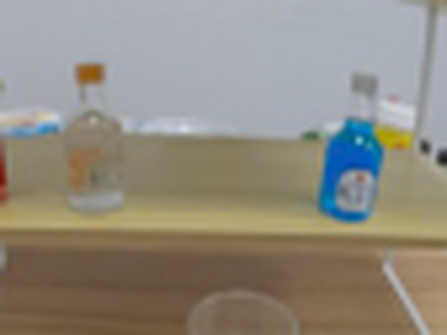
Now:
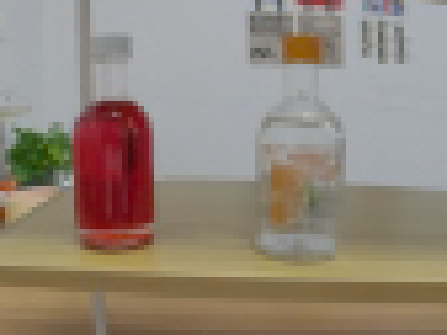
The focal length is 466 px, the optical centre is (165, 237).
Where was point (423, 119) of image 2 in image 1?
[340, 39]
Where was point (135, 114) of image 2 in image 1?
out of view
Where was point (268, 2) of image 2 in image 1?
out of view
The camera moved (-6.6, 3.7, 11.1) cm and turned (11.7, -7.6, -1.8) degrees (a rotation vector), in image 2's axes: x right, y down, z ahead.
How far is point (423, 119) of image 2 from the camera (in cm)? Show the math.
Match in image 1: (340, 39)
Lens distortion: too large to triangulate
Estimated depth ~ 178.1 cm
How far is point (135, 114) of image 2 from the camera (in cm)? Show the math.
Match in image 1: out of view, so can't triangulate
Estimated depth ~ 20.4 cm
